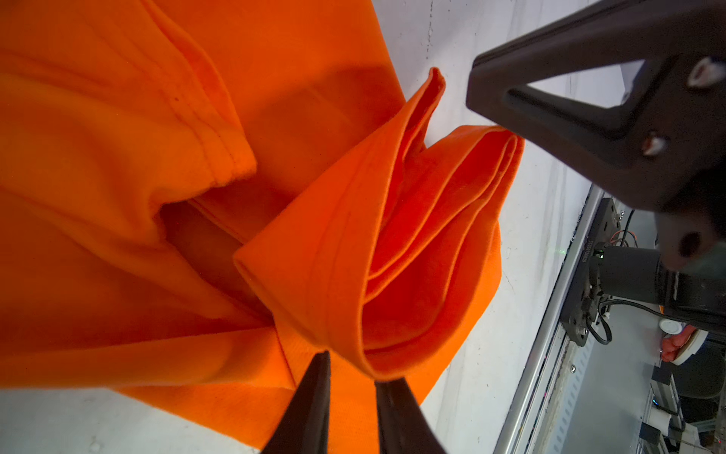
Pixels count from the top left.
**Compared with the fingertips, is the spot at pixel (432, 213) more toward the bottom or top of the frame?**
top

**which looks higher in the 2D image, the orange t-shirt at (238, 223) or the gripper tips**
the orange t-shirt at (238, 223)

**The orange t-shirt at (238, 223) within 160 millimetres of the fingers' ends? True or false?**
true

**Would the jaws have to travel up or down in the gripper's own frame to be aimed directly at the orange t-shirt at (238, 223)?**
up

